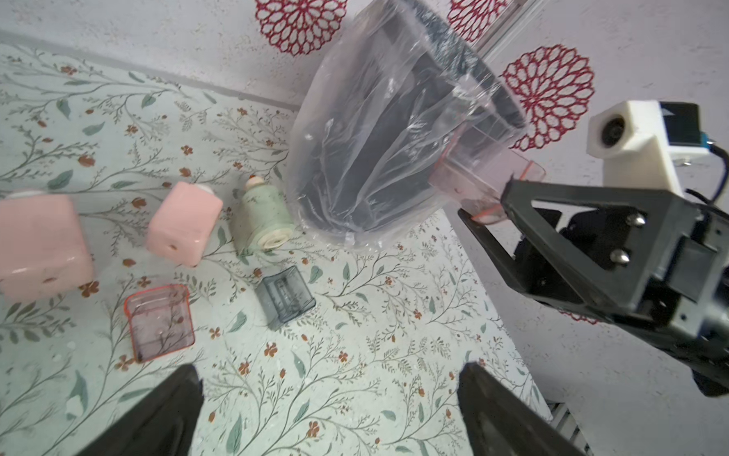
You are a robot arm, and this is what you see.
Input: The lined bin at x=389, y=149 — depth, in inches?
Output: 12.1
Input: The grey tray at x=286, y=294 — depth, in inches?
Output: 14.4
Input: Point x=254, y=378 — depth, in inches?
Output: 11.8
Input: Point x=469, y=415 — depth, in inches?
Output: 3.6
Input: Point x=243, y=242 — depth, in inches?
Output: 13.3
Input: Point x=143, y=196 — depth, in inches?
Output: 12.3
